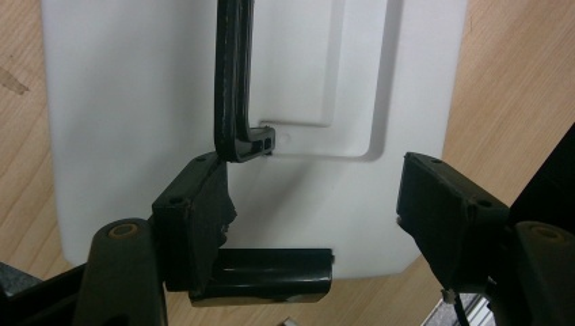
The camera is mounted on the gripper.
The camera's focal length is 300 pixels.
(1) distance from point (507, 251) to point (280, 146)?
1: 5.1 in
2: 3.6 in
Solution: 2
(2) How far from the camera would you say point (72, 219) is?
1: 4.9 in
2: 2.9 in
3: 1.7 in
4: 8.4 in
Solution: 1
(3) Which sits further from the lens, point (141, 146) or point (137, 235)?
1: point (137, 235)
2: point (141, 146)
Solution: 2
